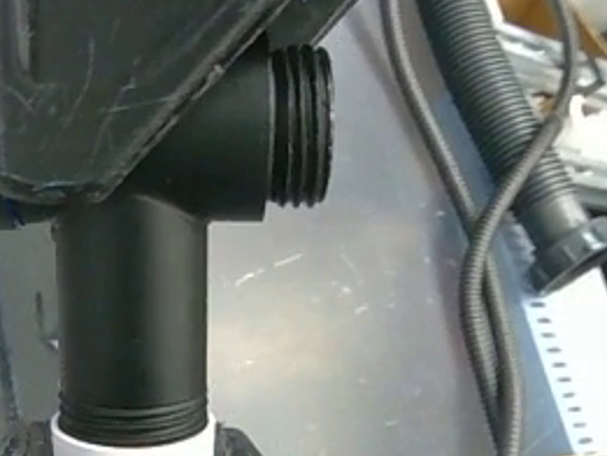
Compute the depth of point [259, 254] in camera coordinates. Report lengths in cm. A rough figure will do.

Roughly 50 centimetres from the viewpoint.

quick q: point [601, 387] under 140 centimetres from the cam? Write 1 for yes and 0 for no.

1

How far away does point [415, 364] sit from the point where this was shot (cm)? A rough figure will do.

55 centimetres.

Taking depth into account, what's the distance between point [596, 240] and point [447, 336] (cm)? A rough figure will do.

I get 13 centimetres.

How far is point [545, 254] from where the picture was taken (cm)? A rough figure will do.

65 centimetres, roughly.

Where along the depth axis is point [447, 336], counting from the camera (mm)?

580 millimetres.

